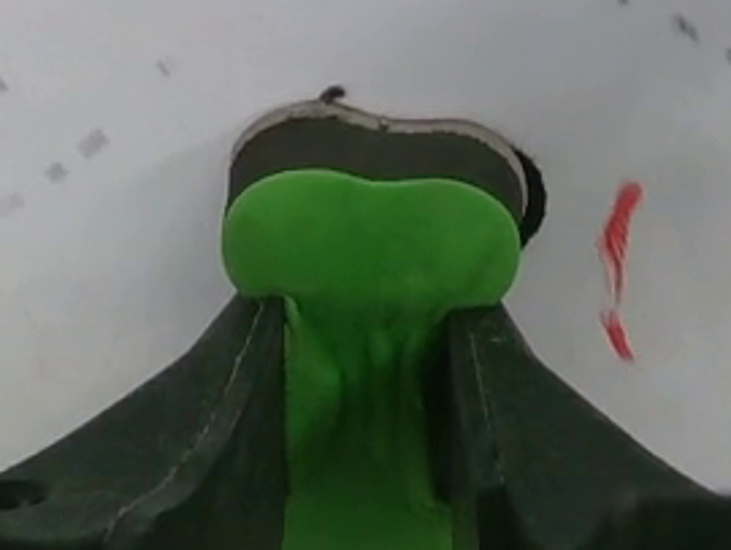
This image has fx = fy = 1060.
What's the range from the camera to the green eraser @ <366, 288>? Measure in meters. 0.136m
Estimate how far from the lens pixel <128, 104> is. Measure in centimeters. 13.3cm
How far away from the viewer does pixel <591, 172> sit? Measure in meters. 0.139m
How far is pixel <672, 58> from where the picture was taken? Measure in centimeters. 12.6cm
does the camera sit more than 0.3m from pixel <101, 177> no
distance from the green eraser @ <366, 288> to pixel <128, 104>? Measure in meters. 0.038m
